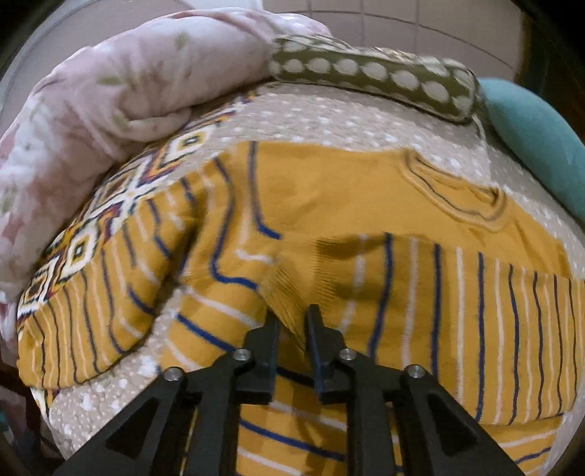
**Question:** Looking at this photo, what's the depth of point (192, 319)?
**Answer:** 12.7 cm

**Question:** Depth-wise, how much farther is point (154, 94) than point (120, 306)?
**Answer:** 10.5 cm

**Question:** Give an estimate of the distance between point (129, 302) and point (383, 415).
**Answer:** 16.4 cm

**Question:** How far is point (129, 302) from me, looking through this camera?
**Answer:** 13.0 cm

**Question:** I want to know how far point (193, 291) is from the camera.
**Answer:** 14.1 cm

